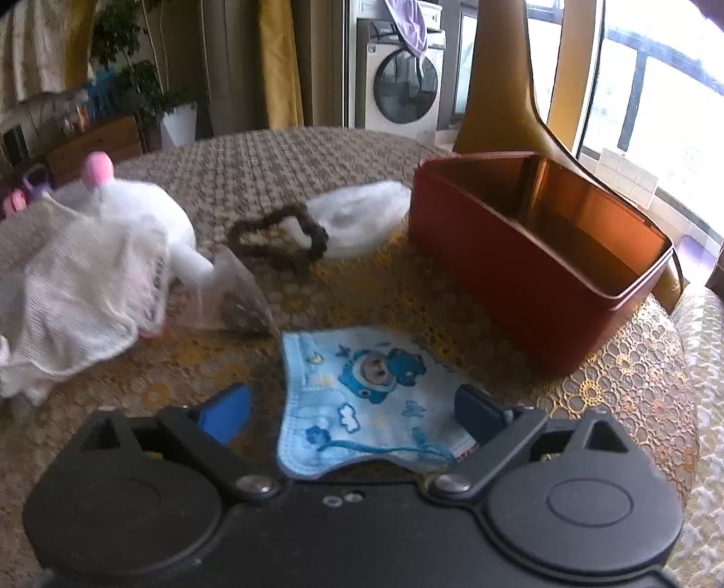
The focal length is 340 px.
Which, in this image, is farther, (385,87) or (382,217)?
(385,87)

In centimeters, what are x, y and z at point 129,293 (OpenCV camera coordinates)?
(-12.5, -0.8, 15.7)

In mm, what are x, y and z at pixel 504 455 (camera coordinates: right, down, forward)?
(36, 36, 70)

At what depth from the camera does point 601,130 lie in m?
1.540

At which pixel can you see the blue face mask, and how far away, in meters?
(367, 398), 0.163 meters

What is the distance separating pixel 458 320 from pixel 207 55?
1.755 metres

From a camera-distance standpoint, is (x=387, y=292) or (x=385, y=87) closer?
(x=387, y=292)

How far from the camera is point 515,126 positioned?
577 millimetres

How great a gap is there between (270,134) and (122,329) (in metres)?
0.477

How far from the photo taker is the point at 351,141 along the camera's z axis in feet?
1.530

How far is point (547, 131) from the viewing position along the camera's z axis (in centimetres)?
56.7

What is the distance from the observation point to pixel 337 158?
1.362 feet

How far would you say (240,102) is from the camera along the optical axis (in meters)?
1.373

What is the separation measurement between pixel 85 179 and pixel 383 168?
0.324m

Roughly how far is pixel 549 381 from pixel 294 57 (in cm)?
162.1

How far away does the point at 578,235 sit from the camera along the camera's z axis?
0.935 feet

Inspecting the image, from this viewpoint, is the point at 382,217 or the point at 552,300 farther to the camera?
the point at 382,217

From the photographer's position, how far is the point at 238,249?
0.250 metres
